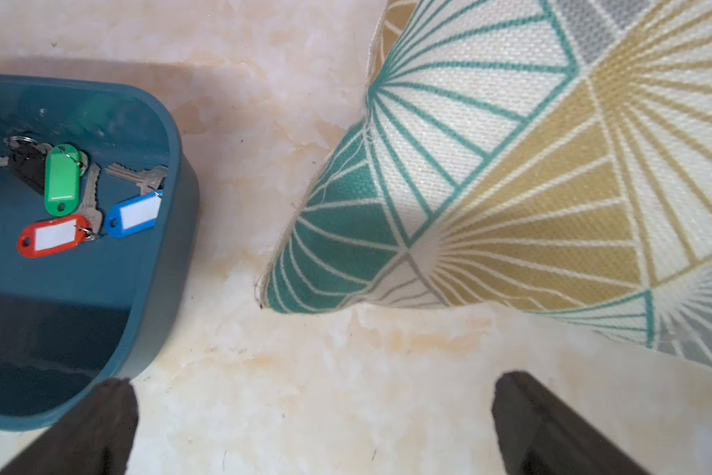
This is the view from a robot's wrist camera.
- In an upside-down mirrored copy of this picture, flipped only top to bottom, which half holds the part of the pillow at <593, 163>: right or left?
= right
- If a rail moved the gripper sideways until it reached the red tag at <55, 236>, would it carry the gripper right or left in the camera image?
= left
